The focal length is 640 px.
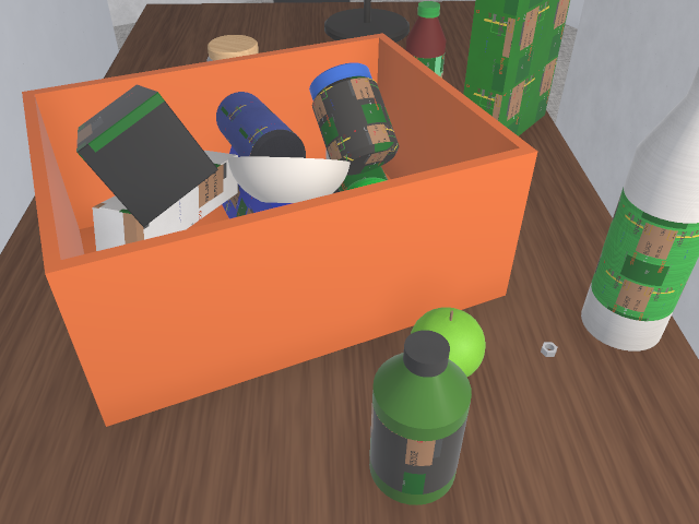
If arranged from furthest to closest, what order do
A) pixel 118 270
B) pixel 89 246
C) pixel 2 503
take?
pixel 89 246
pixel 2 503
pixel 118 270

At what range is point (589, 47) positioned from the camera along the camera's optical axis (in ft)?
4.492

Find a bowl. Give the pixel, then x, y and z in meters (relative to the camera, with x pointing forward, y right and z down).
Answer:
(287, 177), at (0.553, -0.053, -0.073)

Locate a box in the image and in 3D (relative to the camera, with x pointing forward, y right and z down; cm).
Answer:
(143,153), at (46.3, -14.9, -7.9)

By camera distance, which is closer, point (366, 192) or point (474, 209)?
point (366, 192)

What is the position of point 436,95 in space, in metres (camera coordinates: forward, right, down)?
(0.663, 0.090, -0.173)

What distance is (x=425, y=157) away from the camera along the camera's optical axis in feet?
2.367

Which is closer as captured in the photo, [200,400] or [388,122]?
[200,400]

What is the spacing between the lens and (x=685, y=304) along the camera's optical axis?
1.028 meters

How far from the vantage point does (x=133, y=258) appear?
17.59 inches

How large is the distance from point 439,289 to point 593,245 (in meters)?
0.228

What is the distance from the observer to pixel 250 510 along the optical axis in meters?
0.479

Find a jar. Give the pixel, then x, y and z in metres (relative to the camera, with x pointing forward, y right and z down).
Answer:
[353,118], at (0.624, 0.004, -0.140)

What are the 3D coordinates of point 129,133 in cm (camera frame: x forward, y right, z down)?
(45.5, -15.7, -9.1)

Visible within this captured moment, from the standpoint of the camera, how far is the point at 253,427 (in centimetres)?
53.5

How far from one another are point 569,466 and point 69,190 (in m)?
0.575

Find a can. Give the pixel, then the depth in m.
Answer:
(256, 129), 0.577 m

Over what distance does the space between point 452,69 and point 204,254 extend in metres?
0.758

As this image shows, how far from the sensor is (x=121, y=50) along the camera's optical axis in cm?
114.8

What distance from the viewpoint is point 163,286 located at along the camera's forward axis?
0.472m

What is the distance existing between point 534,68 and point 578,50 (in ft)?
2.171
